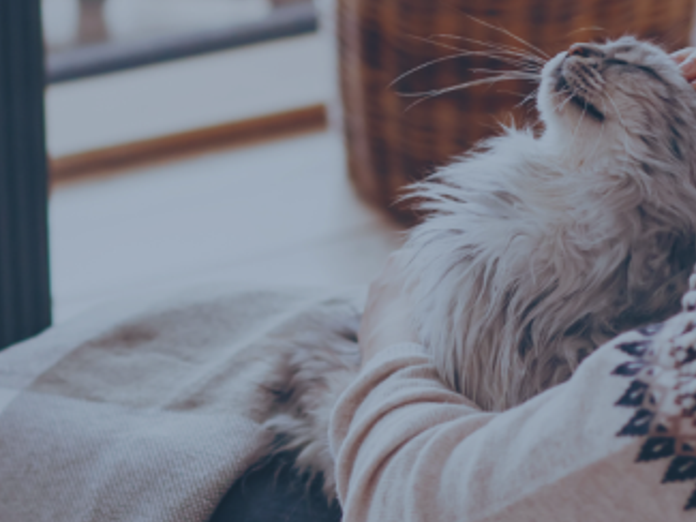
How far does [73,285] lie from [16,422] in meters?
0.95

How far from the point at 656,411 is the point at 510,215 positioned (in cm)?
21

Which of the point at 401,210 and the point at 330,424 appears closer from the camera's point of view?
the point at 330,424

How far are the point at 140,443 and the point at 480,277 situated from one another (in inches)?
12.2

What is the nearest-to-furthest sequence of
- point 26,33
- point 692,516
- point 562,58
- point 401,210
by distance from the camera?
1. point 692,516
2. point 562,58
3. point 26,33
4. point 401,210

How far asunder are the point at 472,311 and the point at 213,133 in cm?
155

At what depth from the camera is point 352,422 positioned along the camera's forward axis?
40.5 inches

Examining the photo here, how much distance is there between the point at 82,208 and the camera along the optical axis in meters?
2.40

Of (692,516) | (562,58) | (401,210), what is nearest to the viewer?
(692,516)

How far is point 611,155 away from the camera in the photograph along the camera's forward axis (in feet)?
3.35

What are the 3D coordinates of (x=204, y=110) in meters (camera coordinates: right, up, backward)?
(-0.20, 0.21, -2.58)

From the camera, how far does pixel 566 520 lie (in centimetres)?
89

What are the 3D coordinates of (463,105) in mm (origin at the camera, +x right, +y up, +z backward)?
(137, 184, -2244)

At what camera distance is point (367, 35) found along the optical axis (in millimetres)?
2249

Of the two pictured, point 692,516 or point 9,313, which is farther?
point 9,313

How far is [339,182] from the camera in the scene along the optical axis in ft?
8.08

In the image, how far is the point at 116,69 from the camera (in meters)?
2.67

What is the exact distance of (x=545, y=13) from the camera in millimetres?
2119

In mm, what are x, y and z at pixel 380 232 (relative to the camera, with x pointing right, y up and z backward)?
(40, 36, -2357)

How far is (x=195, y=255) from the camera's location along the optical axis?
2.31 m

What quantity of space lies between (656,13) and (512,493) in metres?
1.43

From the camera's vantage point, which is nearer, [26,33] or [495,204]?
[495,204]

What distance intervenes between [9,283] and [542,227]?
728mm
